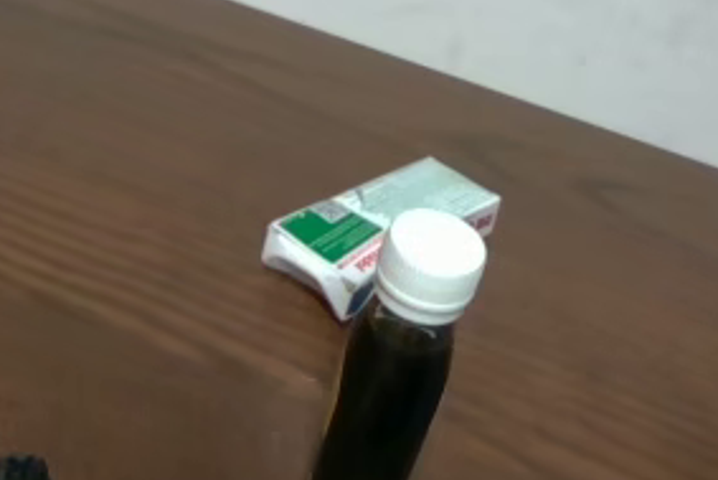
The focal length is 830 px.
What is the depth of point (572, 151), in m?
0.57
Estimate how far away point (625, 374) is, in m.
0.39
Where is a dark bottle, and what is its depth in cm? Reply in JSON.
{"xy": [432, 257], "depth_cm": 23.0}
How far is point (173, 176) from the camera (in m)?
0.42
